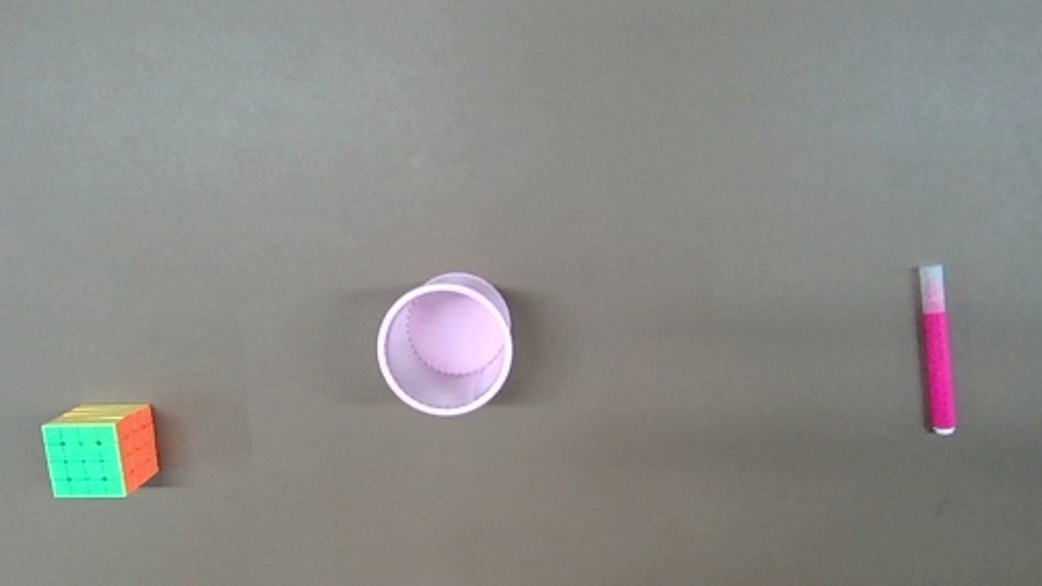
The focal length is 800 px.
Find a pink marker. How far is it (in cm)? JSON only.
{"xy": [933, 273], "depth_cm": 59.0}
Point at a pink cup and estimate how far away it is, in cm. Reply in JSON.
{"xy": [442, 339], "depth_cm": 62.0}
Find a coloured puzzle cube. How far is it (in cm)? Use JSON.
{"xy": [100, 446], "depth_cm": 61.0}
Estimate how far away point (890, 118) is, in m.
0.57
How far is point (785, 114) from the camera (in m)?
0.58
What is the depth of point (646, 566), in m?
0.66
